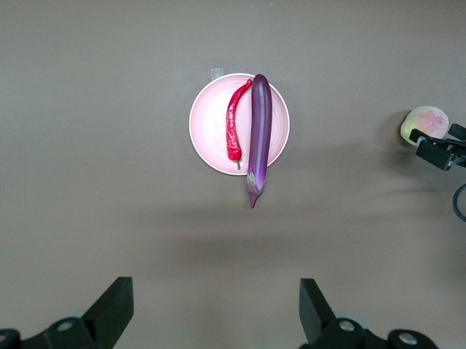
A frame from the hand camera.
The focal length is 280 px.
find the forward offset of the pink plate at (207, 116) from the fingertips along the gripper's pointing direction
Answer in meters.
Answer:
0.410
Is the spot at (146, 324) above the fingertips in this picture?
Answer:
no
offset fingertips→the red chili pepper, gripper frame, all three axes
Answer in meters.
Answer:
right: 0.010; up: 0.073; forward: 0.400
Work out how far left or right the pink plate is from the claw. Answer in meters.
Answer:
left: 0.045
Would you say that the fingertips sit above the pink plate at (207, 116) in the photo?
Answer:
no
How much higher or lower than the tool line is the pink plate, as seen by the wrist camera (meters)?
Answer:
up: 0.148
